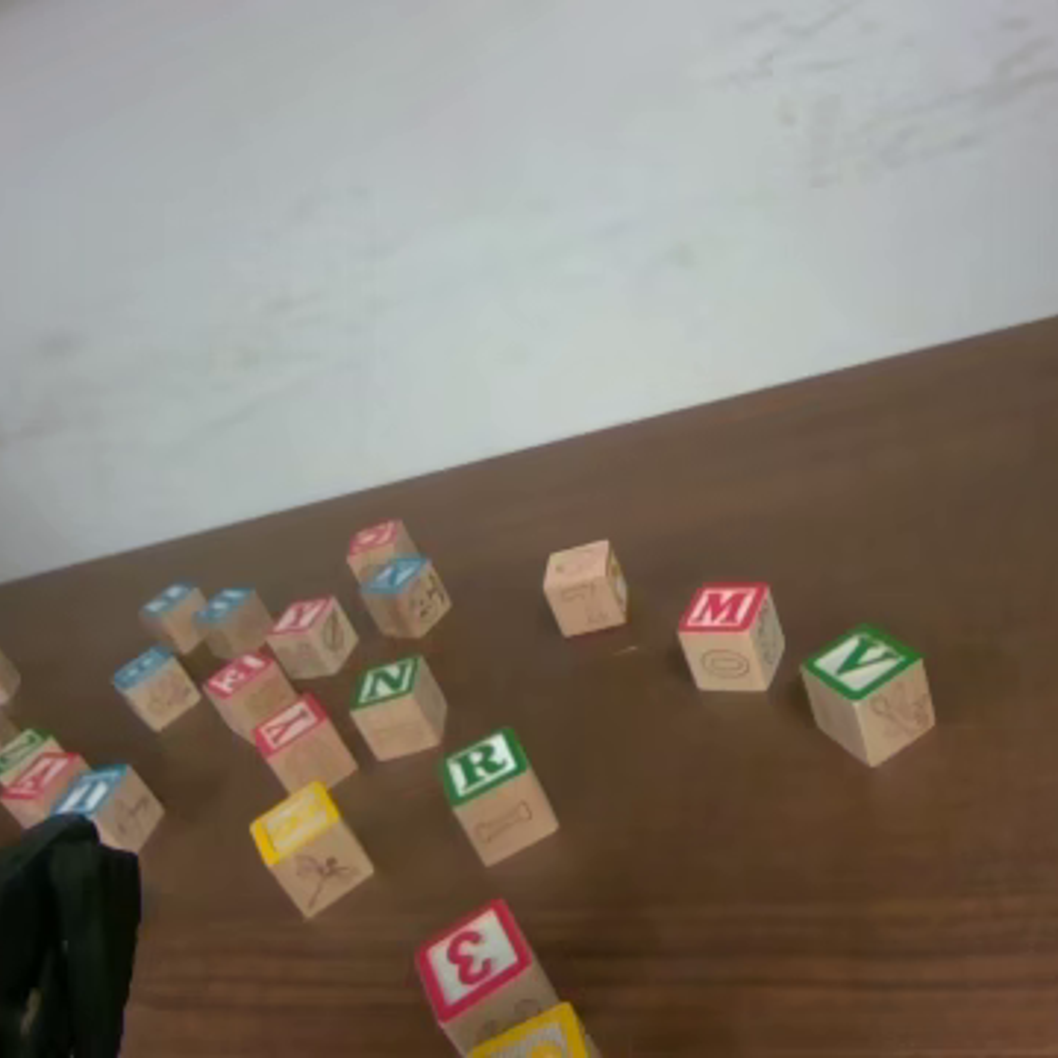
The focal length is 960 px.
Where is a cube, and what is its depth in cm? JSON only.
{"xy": [733, 627], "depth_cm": 36.3}
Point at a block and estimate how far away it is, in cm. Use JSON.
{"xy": [868, 692], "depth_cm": 30.9}
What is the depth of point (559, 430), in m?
0.657
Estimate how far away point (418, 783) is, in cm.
39.9
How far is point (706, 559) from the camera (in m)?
0.468
